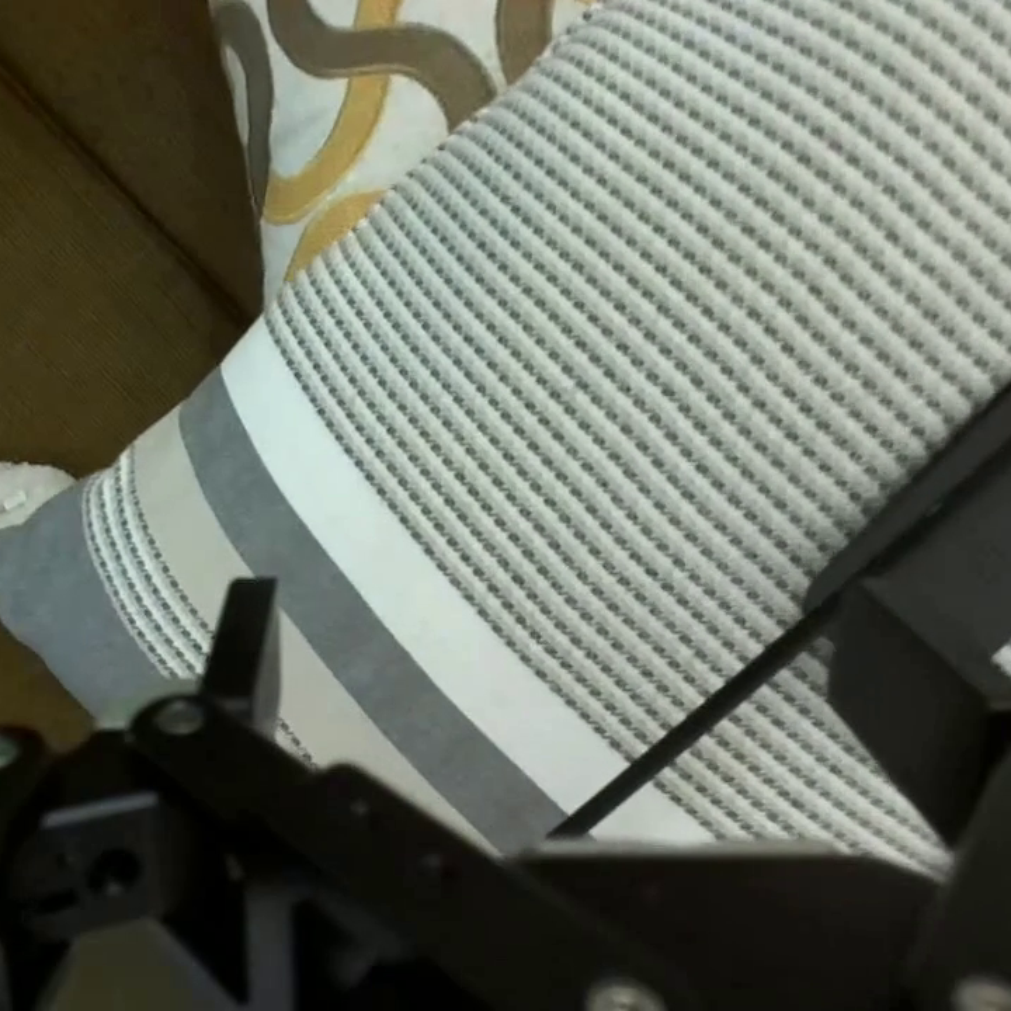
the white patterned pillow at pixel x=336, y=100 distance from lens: 427 millimeters
